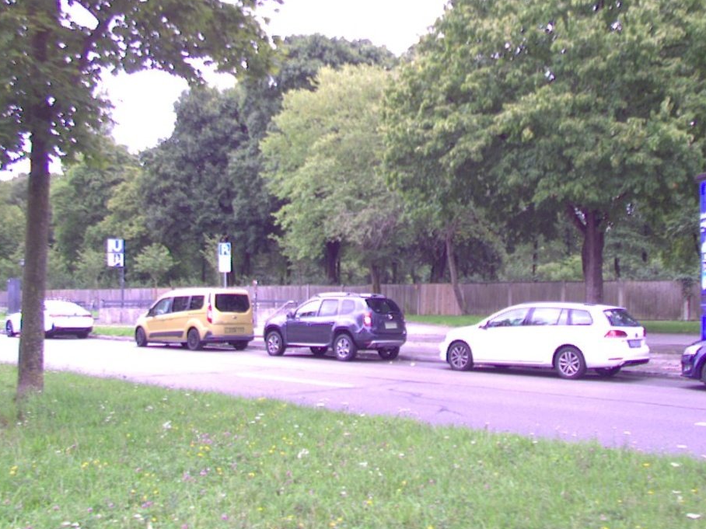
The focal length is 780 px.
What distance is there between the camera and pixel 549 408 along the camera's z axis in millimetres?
10310

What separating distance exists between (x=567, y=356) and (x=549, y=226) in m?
14.6

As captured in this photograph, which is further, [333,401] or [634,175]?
[634,175]

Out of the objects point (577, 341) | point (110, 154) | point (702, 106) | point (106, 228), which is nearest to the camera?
point (110, 154)

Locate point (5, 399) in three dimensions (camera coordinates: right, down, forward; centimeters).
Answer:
(-393, 150, 914)

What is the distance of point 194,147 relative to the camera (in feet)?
206

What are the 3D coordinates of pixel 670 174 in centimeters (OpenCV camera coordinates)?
(799, -220, 1896)

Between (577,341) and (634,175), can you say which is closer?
(577,341)

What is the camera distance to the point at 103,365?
18751 millimetres

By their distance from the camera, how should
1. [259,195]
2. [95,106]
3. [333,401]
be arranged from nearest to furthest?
[95,106]
[333,401]
[259,195]

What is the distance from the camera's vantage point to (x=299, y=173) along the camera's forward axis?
145 ft

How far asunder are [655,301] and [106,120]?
31.2 meters

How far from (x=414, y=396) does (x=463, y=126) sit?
1089 centimetres

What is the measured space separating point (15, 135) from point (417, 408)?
5956mm

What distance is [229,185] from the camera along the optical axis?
183ft

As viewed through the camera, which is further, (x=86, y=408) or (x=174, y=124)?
(x=174, y=124)

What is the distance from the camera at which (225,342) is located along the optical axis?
22882 mm

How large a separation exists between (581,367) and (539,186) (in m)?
7.03

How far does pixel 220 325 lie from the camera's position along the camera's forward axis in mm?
22912

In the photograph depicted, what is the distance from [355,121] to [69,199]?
44.2 metres

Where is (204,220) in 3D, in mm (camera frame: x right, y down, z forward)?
(-11503, -3383, 62061)

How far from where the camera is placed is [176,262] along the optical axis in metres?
70.7

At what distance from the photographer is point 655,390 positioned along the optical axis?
13.2 meters
